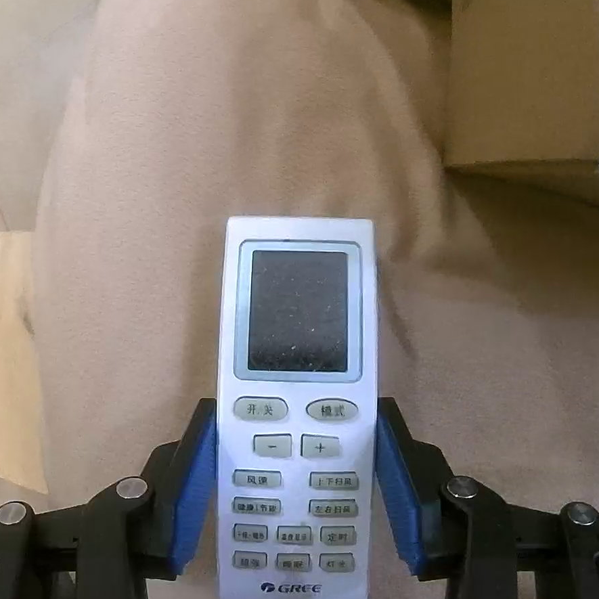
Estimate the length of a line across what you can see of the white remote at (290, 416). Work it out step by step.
Real span ≈ 4.2 cm
Opposite edges: (217, 415), (376, 418)
Span in the image = √((376 − 217)² + (418 − 415)²) = 159 px
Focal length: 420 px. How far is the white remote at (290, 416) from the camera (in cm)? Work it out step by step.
Depth = focal length × real span ÷ span in the image = 420 × 4.2 ÷ 159 = 11.1 cm
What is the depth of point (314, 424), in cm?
10.6
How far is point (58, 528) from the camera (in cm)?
6.5
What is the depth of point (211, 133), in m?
0.143
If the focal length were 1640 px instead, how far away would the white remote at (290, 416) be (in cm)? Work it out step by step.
Depth = focal length × real span ÷ span in the image = 1640 × 4.2 ÷ 159 = 43.3 cm
